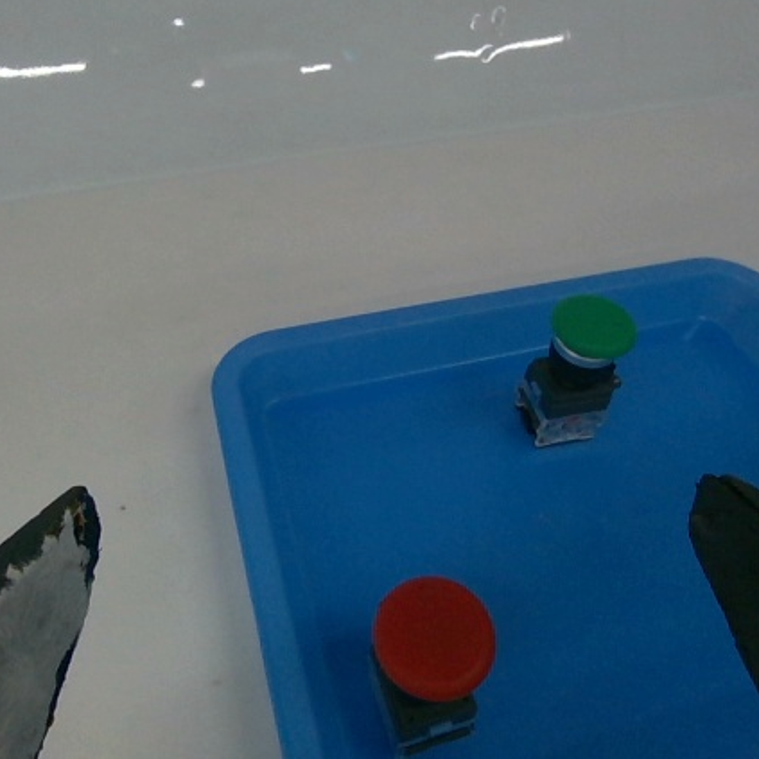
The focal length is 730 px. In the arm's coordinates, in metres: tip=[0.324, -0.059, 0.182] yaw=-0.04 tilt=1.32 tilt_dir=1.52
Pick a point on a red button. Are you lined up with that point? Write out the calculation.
Red button: pixel (431, 648)
Going straight down, the gripper lands: below the image
Gap right in the image: about 0.022 m
Gap up in the image: about 0.036 m
Image right, in the arm's axes = (cos(yaw), sin(yaw)) = (cos(-0.04), sin(-0.04)) = (0.999, -0.040)
Image up, in the arm's axes = (-sin(yaw), cos(yaw)) = (0.040, 0.999)
Move = gap right * image right + gap up * image up = 0.022 * (0.999, -0.040) + 0.036 * (0.040, 0.999) = (0.023, 0.035) m
Goal = tip + move = (0.324, -0.059) + (0.023, 0.035) = (0.347, -0.024) m
Length of the move = sqrt(0.023^2 + 0.035^2) = 0.042 m
Lined up (within 0.02 m)? 0.042 >= 0.02, so no
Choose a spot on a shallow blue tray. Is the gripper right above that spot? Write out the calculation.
Shallow blue tray: pixel (289, 492)
Going straight down, the gripper lands: below the image
Gap right in the image: about -0.028 m
Gap up in the image: about 0.138 m
Image right, in the arm's axes = (cos(yaw), sin(yaw)) = (cos(-0.04), sin(-0.04)) = (0.999, -0.040)
Image up, in the arm's axes = (-sin(yaw), cos(yaw)) = (0.040, 0.999)
Move = gap right * image right + gap up * image up = -0.028 * (0.999, -0.040) + 0.138 * (0.040, 0.999) = (-0.022, 0.139) m
Goal = tip + move = (0.324, -0.059) + (-0.022, 0.139) = (0.302, 0.080) m
Length of the move = sqrt((-0.022)^2 + 0.139^2) = 0.141 m
Lined up (within 0.02 m)? 0.141 >= 0.02, so no
